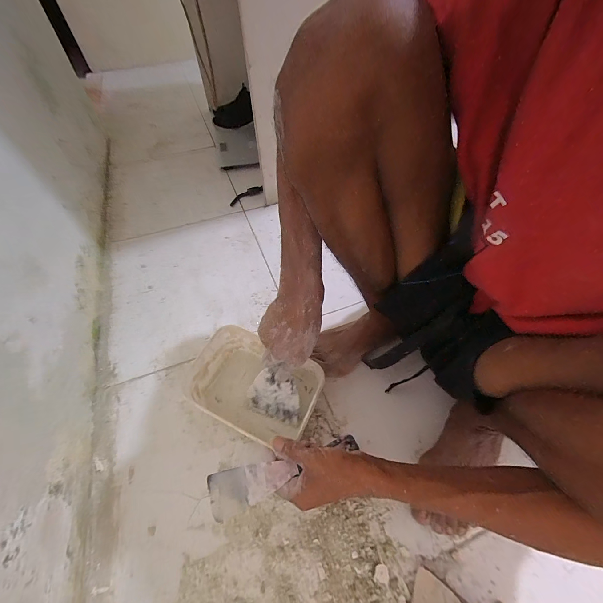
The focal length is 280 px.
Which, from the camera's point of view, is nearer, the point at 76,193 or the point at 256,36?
the point at 256,36

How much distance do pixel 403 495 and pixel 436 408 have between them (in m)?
0.200

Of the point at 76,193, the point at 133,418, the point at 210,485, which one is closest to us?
the point at 210,485

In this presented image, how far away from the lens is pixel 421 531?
1.254 feet

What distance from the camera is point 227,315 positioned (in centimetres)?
59.5

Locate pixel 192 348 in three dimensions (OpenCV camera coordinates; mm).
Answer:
(-214, 93, 550)

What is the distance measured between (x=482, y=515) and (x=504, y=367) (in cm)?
14.2

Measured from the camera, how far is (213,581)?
356 mm

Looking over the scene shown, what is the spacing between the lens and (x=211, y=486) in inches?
12.49

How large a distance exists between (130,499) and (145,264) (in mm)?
498

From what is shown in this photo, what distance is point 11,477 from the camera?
12.24 inches

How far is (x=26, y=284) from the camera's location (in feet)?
1.402

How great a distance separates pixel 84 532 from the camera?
1.265ft

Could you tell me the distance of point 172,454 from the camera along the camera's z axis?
442mm

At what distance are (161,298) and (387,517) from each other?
0.584 meters

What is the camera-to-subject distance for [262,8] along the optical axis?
1.556 feet

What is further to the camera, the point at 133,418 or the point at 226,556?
the point at 133,418

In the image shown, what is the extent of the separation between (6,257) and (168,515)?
439 millimetres

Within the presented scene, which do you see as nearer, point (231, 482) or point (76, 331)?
point (231, 482)

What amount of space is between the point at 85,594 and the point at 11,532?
0.145 meters

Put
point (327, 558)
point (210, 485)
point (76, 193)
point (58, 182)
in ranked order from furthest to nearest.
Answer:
point (76, 193), point (58, 182), point (327, 558), point (210, 485)

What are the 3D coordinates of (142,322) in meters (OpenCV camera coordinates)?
(-0.335, 0.045, 0.589)

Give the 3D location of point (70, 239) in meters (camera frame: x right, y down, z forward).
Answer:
(-0.490, -0.132, 0.592)
